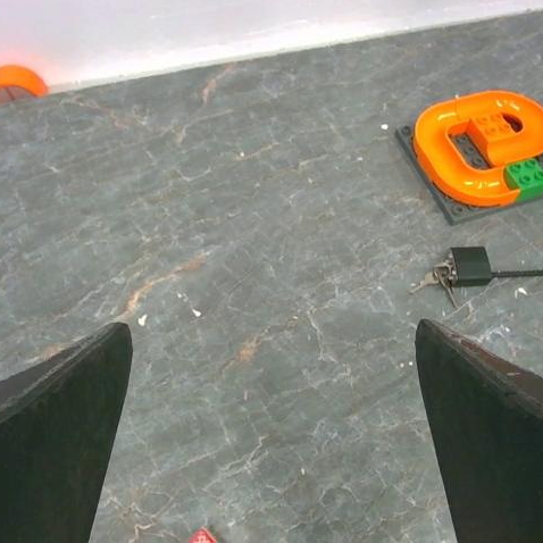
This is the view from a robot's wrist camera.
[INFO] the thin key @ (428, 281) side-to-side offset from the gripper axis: 13.7cm to the right
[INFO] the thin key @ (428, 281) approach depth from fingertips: 18.9cm
